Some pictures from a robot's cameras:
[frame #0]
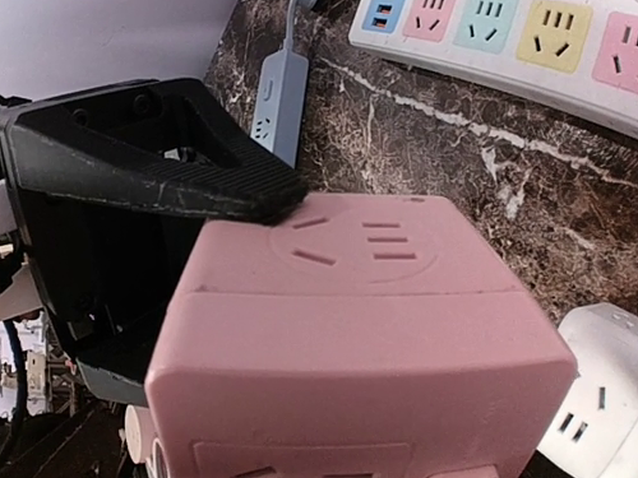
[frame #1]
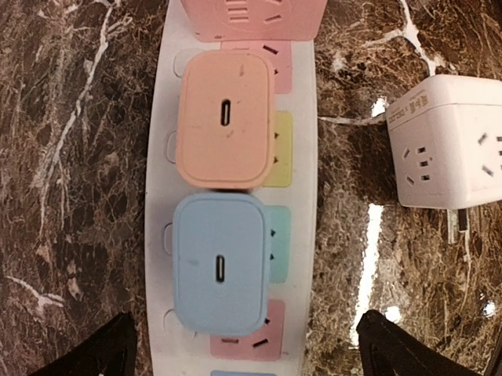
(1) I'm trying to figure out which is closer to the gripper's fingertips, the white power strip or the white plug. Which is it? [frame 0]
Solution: The white plug.
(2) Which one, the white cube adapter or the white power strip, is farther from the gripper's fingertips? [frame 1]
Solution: The white cube adapter.
